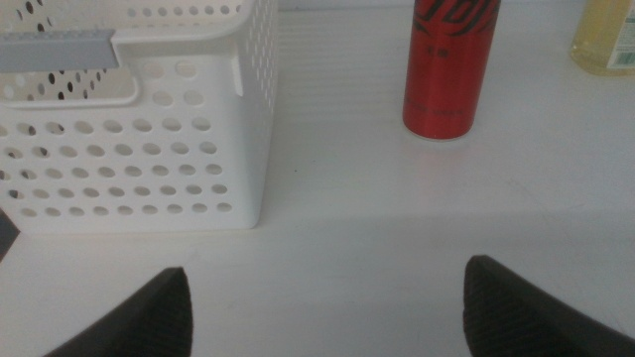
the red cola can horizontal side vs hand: Right
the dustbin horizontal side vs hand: Left
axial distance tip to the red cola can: 8.2 in
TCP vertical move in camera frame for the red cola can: Up
